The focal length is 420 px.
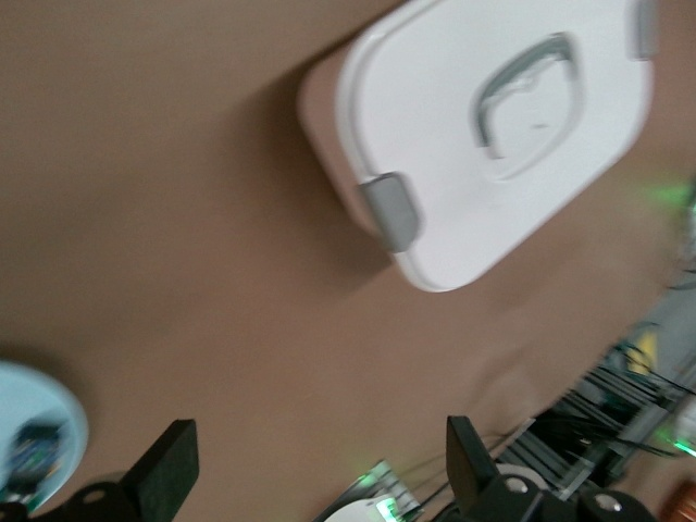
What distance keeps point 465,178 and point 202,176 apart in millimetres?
241

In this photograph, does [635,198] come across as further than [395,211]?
Yes

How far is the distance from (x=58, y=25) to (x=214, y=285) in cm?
24.9

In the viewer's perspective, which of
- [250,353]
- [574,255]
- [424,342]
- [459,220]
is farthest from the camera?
[574,255]

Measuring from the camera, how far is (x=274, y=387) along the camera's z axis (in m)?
0.523

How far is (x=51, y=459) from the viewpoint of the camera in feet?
1.264

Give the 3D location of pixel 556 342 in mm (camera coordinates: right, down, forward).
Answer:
(399, 149, 817)

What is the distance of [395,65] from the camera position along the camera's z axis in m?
0.282

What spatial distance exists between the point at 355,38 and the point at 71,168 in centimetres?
28.7

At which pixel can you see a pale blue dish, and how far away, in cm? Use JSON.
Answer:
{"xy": [35, 394], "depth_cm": 38.7}

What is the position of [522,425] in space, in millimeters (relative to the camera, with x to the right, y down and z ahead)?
(355, 332, 868)

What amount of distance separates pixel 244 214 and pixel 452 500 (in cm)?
72.2

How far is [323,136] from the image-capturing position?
1.123ft

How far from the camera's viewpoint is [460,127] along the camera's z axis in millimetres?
326

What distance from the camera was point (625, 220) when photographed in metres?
0.792

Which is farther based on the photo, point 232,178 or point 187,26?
point 232,178

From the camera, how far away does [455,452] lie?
135 millimetres

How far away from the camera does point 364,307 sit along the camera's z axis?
1.802 ft
